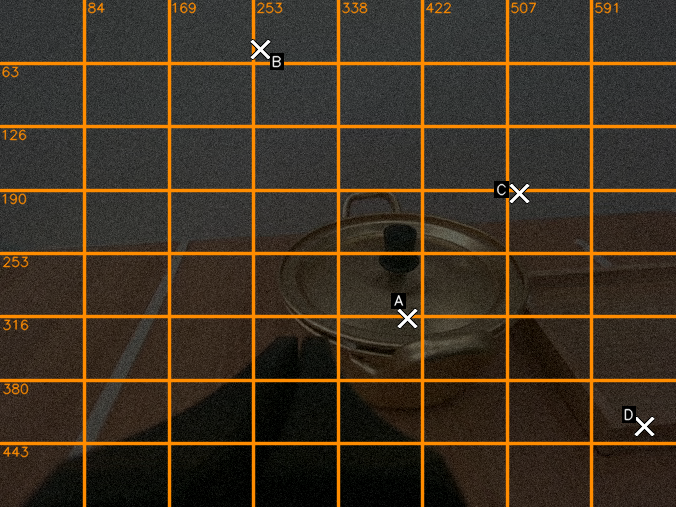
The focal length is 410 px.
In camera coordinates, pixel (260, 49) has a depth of 39 cm.
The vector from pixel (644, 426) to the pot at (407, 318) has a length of 15 cm.
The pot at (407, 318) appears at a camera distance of 24 cm.
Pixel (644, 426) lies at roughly 23 cm from the camera.
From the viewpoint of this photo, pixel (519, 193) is 49 cm away.
